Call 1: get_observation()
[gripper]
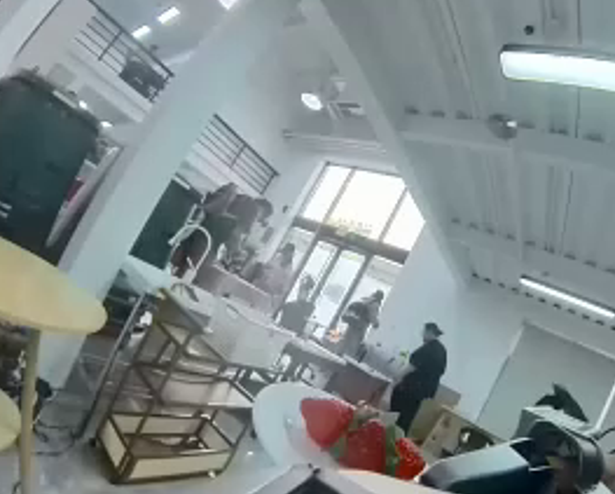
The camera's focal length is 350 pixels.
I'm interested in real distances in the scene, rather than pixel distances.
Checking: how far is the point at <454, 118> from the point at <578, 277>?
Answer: Just about 6.9 feet.
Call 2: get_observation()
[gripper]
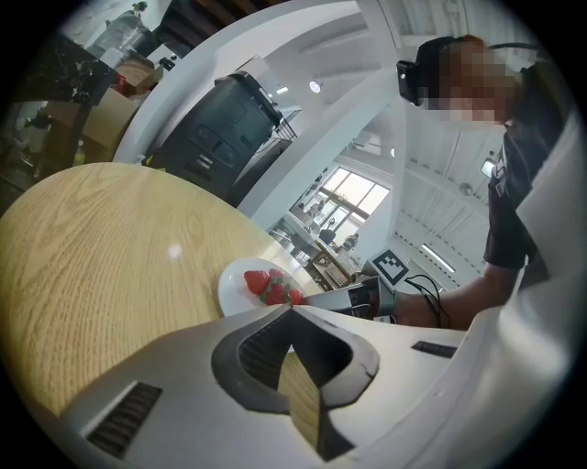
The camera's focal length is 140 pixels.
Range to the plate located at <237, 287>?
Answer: The depth is 0.6 feet.
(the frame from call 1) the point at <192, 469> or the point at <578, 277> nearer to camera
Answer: The point at <192, 469>, it seems.
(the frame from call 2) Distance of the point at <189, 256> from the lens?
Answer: The depth is 0.5 feet.
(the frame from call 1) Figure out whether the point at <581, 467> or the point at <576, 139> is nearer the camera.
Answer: The point at <581, 467> sits closer.
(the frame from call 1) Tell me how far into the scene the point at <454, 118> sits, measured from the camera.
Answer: 7.9 feet.
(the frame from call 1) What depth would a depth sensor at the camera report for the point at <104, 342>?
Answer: 5.4 feet.
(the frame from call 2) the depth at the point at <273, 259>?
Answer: Around 1.1 feet.
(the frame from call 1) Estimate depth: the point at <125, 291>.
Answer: That's 5.2 feet.
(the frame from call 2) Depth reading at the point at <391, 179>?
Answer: Roughly 12.4 feet.
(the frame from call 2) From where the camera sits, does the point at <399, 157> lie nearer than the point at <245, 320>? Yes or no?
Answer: no
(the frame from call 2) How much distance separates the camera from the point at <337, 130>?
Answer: The camera is 2.4 feet from the point at <337, 130>.
